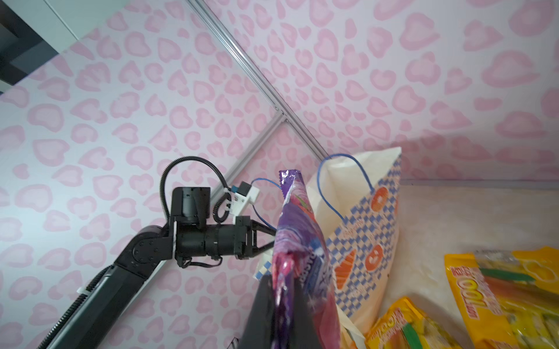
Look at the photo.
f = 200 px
In this picture, how far from the camera is the spot at (63, 325), in m?
Somewhere near 0.283 metres.

The spot at (292, 157) — depth, in m?
Roughly 0.819 metres from the viewpoint.

How far off is the spot at (93, 263) from whoever took this picture, in m?
Close to 0.558 metres.

what's the real distance the spot at (93, 263) to the spot at (292, 157)
Report lengths in m.
0.716 metres or so.

